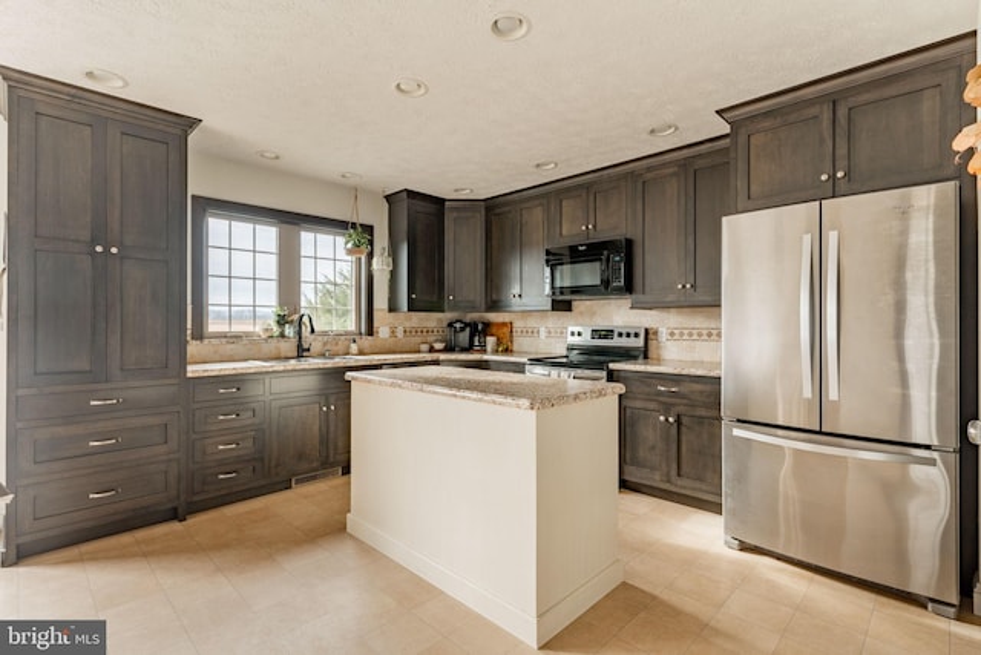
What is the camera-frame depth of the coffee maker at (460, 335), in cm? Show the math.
Edge pixels: (460, 319), (460, 352)
Real size across the view ≈ 35.2 cm
Size in pixels = 352 - 319 = 33 px
Focal length ≈ 500 px
Distance = focal length × real size / size in pixels = 500 × 35.2 / 33 = 533.3 cm
